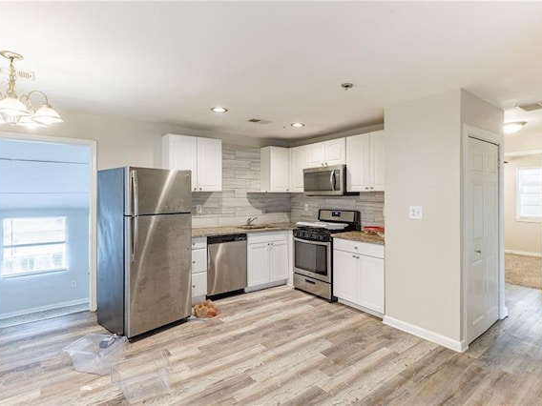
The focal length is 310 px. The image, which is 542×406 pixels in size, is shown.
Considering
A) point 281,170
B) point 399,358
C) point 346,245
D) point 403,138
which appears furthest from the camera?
point 281,170

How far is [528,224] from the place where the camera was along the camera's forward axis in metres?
6.67

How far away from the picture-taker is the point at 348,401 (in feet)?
6.84

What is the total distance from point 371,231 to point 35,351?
377 centimetres

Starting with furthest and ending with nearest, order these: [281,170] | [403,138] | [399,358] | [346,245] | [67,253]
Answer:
[67,253], [281,170], [346,245], [403,138], [399,358]

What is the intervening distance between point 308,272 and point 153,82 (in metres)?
3.06

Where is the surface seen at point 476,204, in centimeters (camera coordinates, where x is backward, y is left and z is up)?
(-296, -202, -1)

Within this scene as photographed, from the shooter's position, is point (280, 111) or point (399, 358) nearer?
point (399, 358)

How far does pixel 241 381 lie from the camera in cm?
232

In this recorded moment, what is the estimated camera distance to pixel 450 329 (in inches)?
109

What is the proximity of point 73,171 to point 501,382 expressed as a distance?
6.38 meters

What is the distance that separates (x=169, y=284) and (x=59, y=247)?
4759 mm

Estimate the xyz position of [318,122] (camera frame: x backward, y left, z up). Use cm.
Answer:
(-405, -63, 107)

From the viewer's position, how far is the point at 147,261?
10.2 ft

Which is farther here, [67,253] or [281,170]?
[67,253]

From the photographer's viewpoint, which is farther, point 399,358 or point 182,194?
point 182,194

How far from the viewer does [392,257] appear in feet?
10.7

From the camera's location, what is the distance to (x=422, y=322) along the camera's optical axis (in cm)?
300

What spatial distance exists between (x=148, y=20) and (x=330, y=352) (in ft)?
9.30

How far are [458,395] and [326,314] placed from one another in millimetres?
1596

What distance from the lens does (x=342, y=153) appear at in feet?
13.9

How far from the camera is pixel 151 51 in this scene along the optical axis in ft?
6.69

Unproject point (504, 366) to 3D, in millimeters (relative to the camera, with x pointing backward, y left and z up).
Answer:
(-2470, -1911, -1339)
